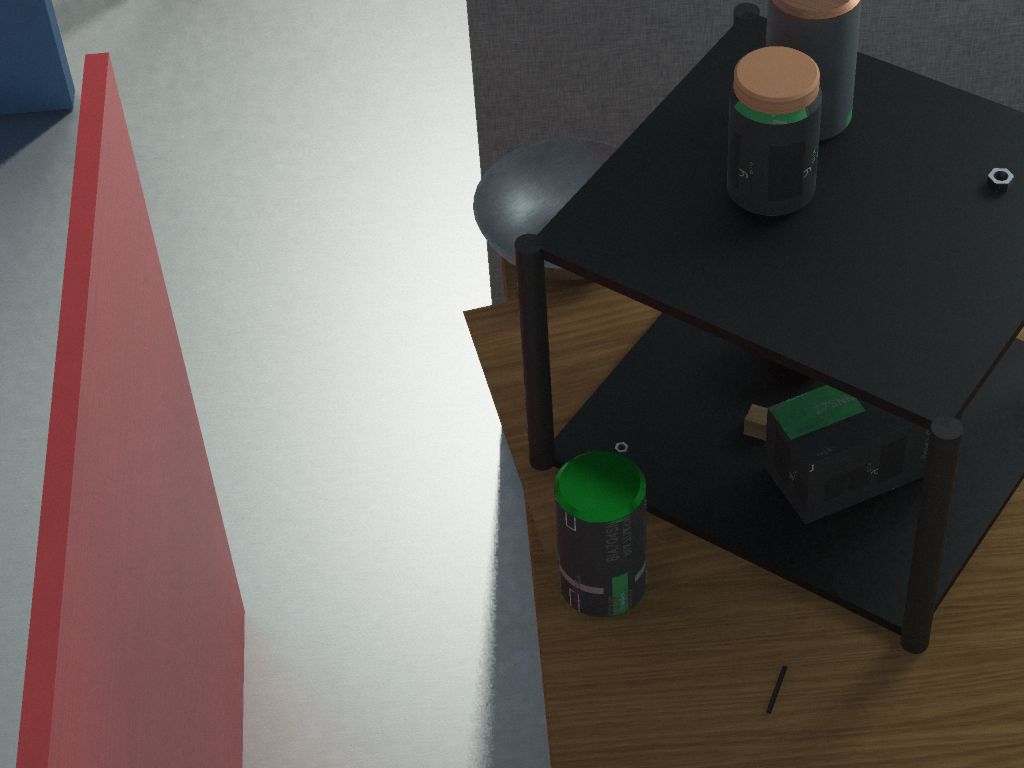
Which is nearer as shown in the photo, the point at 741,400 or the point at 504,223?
the point at 741,400

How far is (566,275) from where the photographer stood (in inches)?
70.73

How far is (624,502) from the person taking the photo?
59.93 inches

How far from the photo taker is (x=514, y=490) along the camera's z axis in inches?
97.91

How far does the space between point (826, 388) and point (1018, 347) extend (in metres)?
0.211

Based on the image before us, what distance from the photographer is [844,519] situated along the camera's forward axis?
1.644 meters

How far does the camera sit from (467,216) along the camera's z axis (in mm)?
2800

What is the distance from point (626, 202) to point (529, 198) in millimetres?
347

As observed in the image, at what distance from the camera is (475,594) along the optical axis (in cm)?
239.0

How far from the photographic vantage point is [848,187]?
155.4 centimetres

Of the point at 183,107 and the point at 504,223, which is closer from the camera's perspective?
the point at 504,223

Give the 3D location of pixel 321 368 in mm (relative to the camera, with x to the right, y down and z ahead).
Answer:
(-234, -19, 2632)

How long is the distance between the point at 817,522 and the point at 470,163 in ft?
4.335

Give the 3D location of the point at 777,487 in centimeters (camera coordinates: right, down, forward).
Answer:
(20.6, 8.0, 166.8)

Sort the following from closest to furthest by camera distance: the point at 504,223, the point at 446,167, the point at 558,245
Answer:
1. the point at 558,245
2. the point at 504,223
3. the point at 446,167

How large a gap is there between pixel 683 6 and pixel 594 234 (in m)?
0.629

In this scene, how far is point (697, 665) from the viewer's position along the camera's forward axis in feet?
5.161
